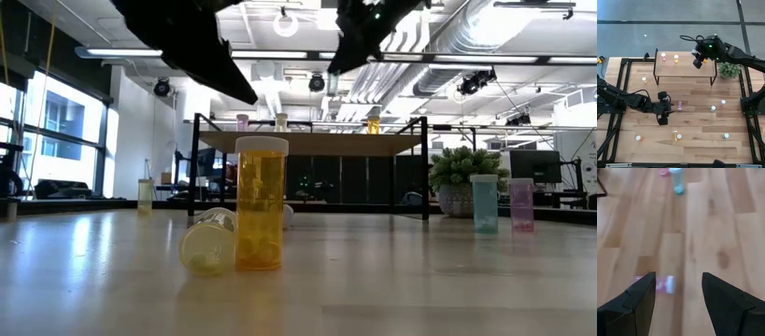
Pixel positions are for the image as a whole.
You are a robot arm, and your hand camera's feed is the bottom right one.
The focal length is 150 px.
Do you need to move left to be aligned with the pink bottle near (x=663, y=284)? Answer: yes
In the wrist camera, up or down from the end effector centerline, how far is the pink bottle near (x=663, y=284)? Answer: That's 76 mm down, gripper frame.
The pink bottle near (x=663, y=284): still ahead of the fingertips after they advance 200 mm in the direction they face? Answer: no
